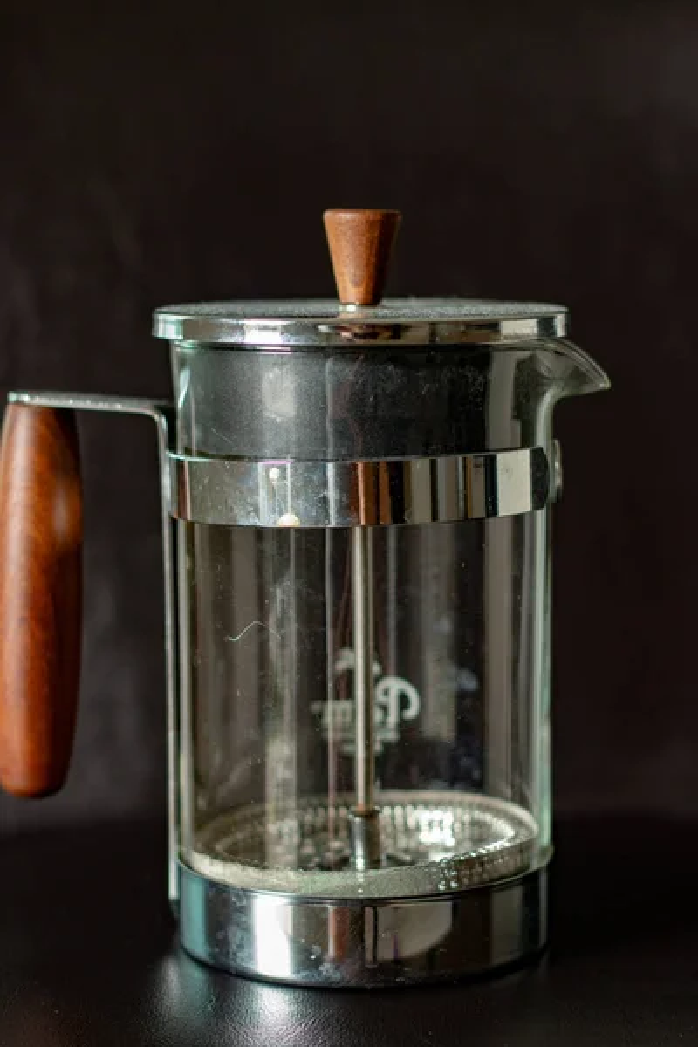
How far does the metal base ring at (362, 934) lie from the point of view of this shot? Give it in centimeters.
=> Approximately 67.3 cm.
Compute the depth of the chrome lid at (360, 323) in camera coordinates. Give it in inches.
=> Approximately 25.5 in.
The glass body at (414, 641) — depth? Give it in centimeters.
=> Approximately 72.0 cm.
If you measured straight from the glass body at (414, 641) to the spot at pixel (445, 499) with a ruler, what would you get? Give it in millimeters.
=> Approximately 67 mm.
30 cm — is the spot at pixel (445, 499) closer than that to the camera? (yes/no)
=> No.
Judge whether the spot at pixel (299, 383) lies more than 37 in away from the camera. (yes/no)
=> No.
